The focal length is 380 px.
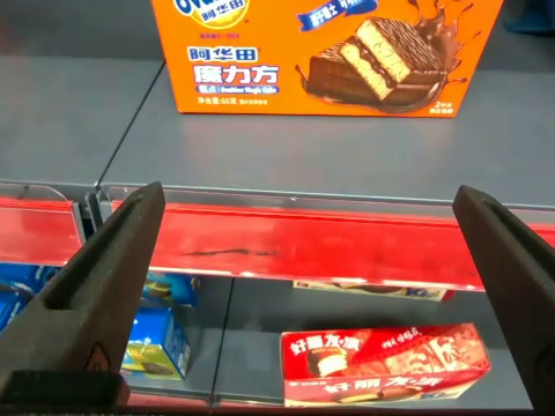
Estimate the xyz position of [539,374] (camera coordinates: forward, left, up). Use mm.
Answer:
(80, -57, -36)

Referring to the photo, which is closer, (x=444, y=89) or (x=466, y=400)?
(x=444, y=89)

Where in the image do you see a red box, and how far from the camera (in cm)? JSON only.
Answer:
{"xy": [386, 361], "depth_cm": 43.4}

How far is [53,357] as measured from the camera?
0.065 metres

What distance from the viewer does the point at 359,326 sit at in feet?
1.839

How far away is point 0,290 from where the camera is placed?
506 mm

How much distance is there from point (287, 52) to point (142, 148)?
99 mm

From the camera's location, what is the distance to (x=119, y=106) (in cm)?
24.6

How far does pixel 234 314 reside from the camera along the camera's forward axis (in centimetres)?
57.6

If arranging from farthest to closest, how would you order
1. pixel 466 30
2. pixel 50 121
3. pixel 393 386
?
pixel 393 386 > pixel 50 121 > pixel 466 30

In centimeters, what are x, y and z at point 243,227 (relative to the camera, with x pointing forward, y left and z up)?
(19.8, 1.8, -1.0)

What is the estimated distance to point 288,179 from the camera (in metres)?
0.203

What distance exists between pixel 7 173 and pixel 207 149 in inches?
4.35

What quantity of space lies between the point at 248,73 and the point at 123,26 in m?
0.164

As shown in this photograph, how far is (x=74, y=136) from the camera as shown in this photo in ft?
0.753

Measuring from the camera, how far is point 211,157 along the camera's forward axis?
21.4cm

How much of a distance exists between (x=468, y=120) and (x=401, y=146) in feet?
0.170

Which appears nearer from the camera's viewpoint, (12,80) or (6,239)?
(6,239)
